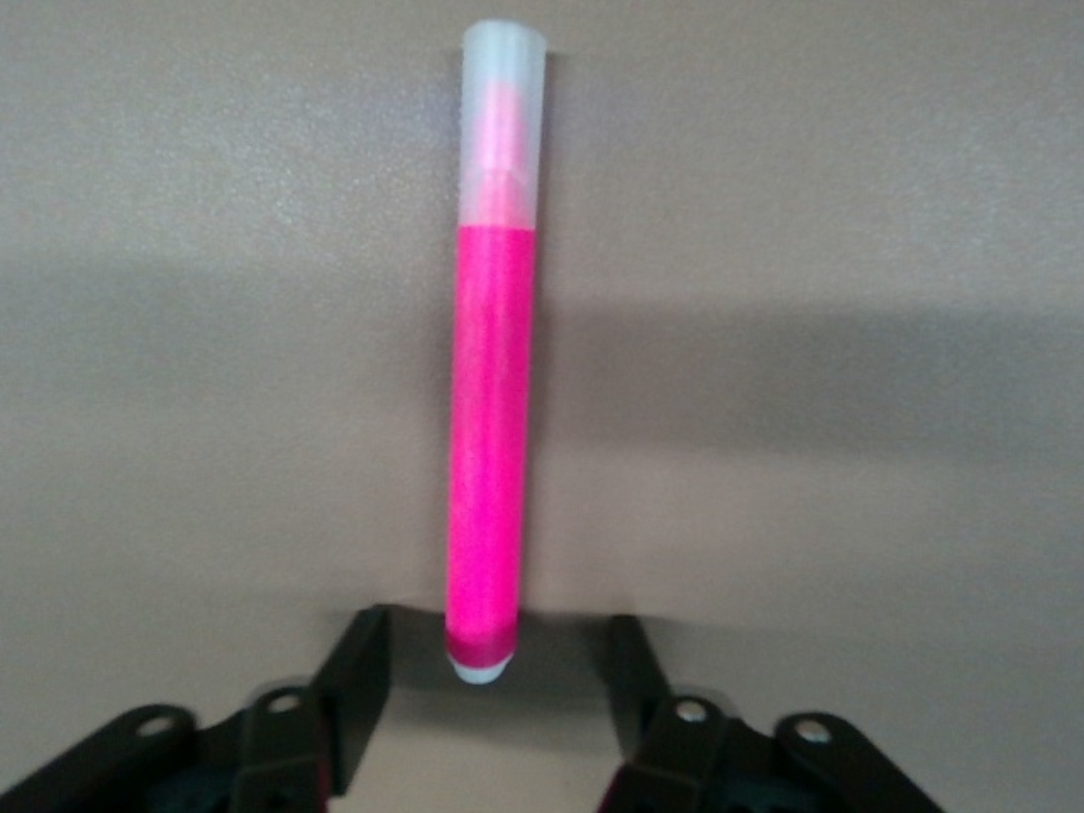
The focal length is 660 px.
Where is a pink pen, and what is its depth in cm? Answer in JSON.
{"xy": [502, 51], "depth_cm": 11.7}
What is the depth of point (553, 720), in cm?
15.8
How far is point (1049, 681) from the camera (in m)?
0.147
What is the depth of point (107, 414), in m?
0.149
